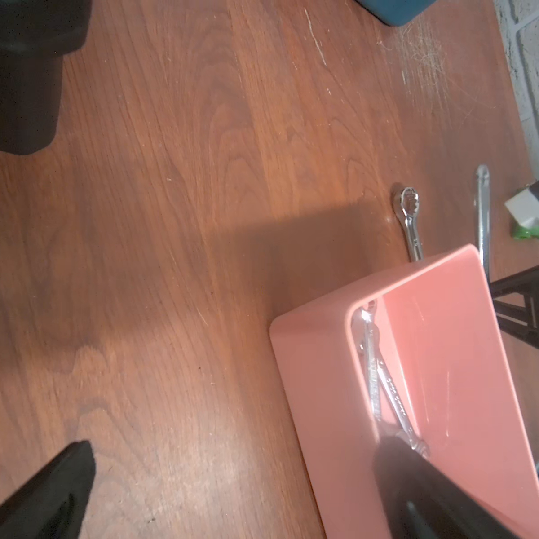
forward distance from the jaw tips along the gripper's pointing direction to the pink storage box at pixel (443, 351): 5.6 inches
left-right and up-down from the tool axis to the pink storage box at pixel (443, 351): right: 7.0 inches, down: 3.4 inches
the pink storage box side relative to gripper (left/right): right
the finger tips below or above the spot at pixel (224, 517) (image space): above
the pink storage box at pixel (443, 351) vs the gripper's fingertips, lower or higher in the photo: higher
